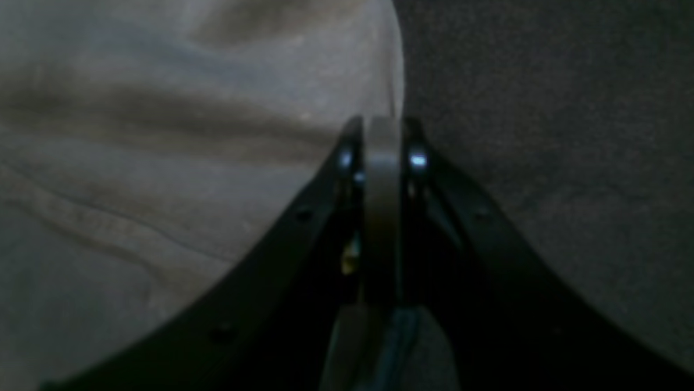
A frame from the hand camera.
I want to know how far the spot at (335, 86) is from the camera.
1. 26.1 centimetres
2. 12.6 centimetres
2.
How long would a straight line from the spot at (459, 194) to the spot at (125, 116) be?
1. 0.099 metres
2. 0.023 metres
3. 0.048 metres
1.
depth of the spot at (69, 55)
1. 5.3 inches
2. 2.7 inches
1.
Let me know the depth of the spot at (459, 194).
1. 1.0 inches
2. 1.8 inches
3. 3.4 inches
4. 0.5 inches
3.
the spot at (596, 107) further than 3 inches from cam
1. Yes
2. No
1.
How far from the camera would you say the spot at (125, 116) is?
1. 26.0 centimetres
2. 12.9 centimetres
2.
